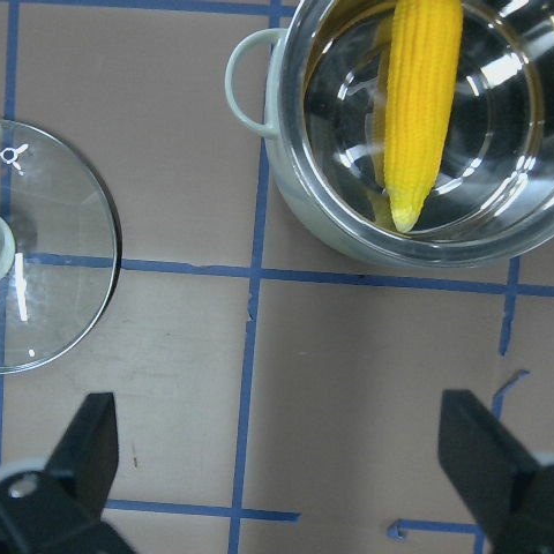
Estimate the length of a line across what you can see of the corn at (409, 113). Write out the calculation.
Physical size ≈ 4.7 cm
Edge pixels: (386, 112), (449, 117)
Size in the image = √((449 - 386)² + (117 - 112)²) = 63 px
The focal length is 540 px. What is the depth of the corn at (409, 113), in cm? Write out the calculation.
Depth = focal length × physical size / size in the image = 540 × 4.7 / 63 = 40.3 cm
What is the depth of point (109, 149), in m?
0.504
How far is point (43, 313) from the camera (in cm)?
52.0
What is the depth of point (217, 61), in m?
0.494
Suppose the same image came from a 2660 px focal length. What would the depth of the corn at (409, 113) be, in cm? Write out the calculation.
Depth = focal length × physical size / size in the image = 2660 × 4.7 / 63 = 198.4 cm
